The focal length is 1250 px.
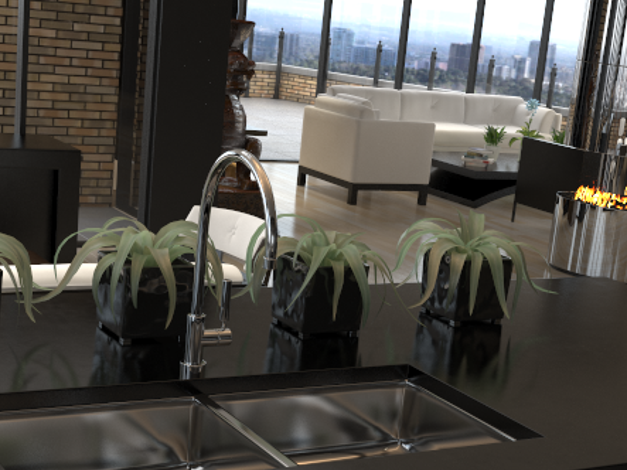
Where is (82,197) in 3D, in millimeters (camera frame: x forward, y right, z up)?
(8228, -1500, 237)

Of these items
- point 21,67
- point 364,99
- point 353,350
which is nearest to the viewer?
point 353,350

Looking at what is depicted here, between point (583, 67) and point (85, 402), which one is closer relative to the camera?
point (85, 402)

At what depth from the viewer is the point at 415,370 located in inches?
94.9

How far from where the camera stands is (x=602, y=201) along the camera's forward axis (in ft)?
28.8

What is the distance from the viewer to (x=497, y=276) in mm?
2733

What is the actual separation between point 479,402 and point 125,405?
0.63 meters

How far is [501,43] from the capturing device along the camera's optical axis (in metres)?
14.5

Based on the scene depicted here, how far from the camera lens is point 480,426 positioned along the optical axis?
223 cm

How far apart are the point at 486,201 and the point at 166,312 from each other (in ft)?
30.7

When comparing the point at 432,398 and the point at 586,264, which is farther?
the point at 586,264

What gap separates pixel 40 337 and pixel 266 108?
11.0 m

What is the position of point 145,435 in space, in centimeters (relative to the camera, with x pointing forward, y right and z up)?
(218, -30, -35)

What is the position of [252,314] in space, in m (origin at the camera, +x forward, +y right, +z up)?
(2.69, -0.13, -0.17)

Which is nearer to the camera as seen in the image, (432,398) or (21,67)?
(432,398)

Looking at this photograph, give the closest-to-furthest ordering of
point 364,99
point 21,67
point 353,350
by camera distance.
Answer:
point 353,350, point 21,67, point 364,99

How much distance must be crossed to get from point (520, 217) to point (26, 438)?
9534 mm

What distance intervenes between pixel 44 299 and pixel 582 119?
6.88m

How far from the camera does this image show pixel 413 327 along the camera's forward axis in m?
2.71

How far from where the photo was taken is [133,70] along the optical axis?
27.0 feet

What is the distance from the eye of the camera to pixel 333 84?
1356 cm

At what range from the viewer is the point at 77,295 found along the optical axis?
271cm

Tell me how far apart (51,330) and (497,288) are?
0.96 m
